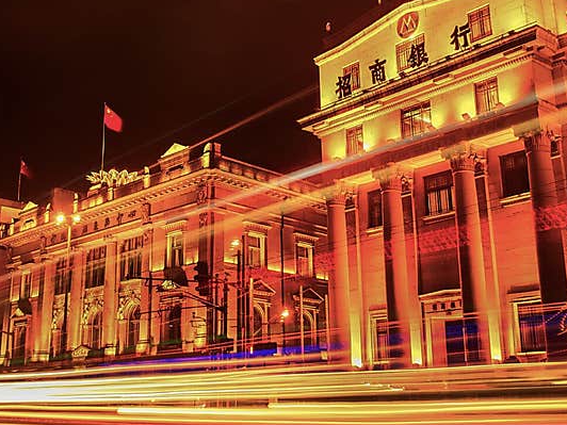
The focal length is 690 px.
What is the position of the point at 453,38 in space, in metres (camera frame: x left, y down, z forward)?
(-8.49, -8.74, 35.31)

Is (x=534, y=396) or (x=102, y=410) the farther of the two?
(x=102, y=410)

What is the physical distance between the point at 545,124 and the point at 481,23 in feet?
21.2

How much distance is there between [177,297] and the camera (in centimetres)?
4632

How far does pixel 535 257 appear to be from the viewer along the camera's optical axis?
103 ft

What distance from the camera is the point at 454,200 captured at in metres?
33.6

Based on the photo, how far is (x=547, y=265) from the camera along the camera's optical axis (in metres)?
30.5

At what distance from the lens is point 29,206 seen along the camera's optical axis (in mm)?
67779

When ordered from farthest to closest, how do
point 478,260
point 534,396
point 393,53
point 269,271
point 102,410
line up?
point 269,271 > point 393,53 > point 478,260 > point 102,410 > point 534,396

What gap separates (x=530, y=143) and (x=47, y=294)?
134 feet

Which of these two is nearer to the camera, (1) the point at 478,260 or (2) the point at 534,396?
(2) the point at 534,396

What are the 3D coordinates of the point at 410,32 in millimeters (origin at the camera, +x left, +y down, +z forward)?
(-6716, -9564, 37077)

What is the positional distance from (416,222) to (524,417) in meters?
19.9

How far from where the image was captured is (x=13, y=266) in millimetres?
62503

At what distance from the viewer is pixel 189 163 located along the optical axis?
158 feet

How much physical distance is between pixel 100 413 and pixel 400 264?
1707 centimetres

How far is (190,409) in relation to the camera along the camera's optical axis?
2064 cm

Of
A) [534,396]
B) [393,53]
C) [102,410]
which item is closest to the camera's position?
[534,396]

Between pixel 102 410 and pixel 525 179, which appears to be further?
pixel 525 179

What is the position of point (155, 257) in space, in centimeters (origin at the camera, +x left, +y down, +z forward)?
(913, 318, 4870)

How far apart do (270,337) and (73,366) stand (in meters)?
15.9

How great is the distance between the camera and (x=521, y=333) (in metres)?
31.1

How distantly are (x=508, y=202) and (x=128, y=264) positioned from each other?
28918 mm
